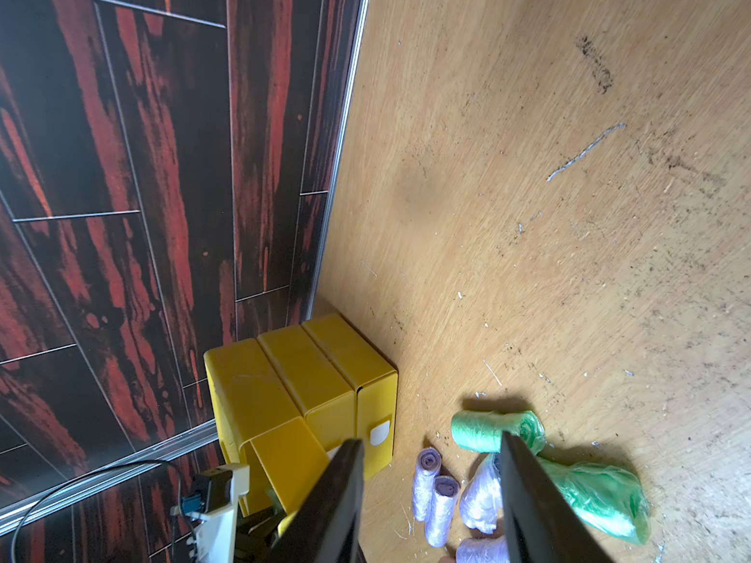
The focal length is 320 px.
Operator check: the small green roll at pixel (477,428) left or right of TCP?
right
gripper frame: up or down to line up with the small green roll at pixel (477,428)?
down
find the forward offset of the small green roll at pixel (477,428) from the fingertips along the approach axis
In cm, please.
18.1
